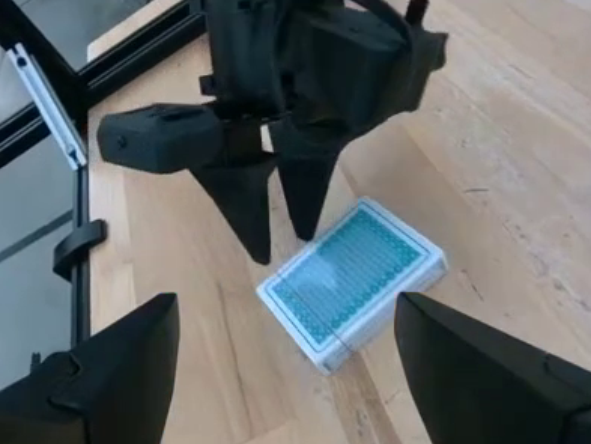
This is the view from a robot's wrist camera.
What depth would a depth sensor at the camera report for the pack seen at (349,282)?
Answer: About 278 millimetres from the camera.
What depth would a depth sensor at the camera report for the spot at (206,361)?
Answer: About 304 millimetres from the camera.
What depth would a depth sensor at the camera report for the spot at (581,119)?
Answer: About 301 millimetres from the camera.
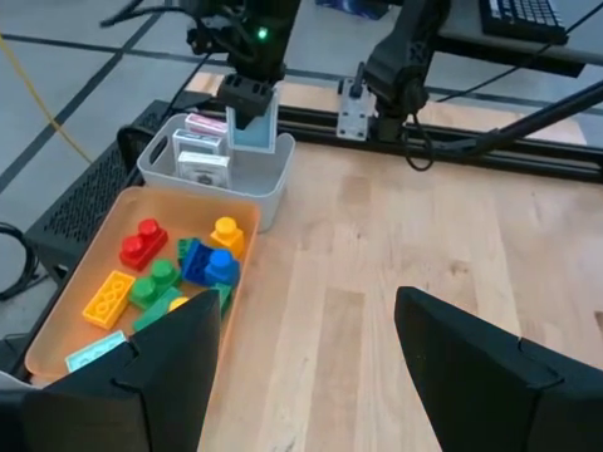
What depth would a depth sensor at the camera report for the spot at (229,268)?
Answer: About 468 millimetres from the camera.
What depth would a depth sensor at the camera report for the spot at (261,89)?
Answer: About 434 millimetres from the camera.
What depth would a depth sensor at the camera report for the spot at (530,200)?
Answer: About 651 millimetres from the camera.
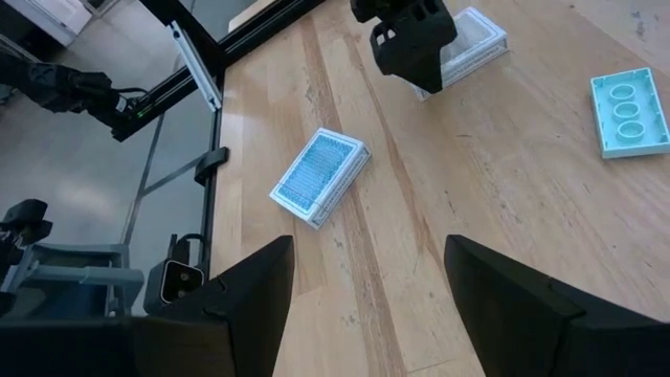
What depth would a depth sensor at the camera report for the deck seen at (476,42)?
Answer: About 309 millimetres from the camera.
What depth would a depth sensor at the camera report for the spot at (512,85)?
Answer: About 285 millimetres from the camera.
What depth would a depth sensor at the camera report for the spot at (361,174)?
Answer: About 320 millimetres from the camera.
